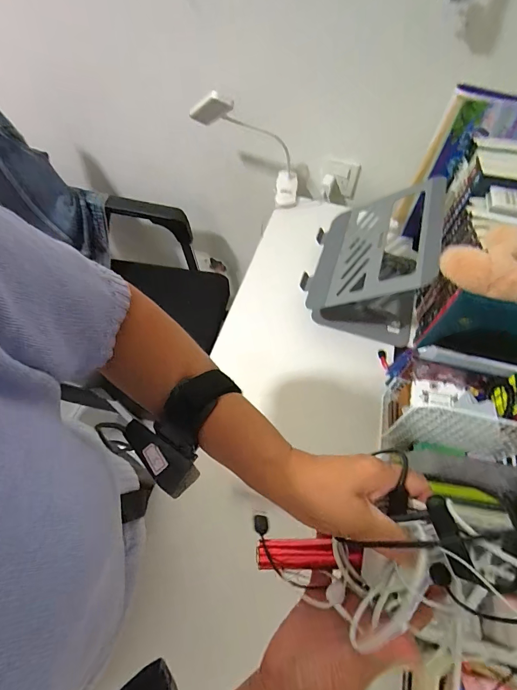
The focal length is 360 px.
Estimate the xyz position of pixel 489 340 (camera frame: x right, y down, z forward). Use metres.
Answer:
(0.293, -0.006, 0.458)

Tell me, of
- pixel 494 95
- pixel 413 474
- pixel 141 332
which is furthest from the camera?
pixel 494 95

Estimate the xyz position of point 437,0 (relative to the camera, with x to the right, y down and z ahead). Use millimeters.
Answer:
(266, -512, 537)

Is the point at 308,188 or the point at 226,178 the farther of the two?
the point at 226,178

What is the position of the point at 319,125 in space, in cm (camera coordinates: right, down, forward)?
(12.5, -45.3, 74.6)

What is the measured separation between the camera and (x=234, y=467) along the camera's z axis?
11.18 inches

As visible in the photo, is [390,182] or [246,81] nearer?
[246,81]

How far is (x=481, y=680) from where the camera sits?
15.80 inches

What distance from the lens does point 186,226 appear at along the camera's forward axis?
3.485 feet

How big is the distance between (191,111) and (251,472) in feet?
2.53

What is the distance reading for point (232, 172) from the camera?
3.284ft

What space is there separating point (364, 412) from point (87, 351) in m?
0.48

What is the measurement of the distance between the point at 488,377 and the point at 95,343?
19.09 inches

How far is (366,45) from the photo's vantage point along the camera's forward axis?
1.901 ft

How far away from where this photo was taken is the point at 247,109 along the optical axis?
69.0 centimetres

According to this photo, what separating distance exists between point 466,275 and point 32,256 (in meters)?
0.47

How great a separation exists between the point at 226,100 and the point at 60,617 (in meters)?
0.77

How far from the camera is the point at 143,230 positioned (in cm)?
127.8

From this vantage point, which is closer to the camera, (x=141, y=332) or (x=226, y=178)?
(x=141, y=332)

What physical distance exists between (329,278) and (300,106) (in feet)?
1.10

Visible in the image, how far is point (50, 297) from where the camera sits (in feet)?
0.72

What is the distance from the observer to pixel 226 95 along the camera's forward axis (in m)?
0.66

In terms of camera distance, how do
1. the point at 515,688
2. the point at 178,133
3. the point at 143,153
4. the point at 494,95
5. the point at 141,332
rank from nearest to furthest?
1. the point at 141,332
2. the point at 515,688
3. the point at 494,95
4. the point at 178,133
5. the point at 143,153
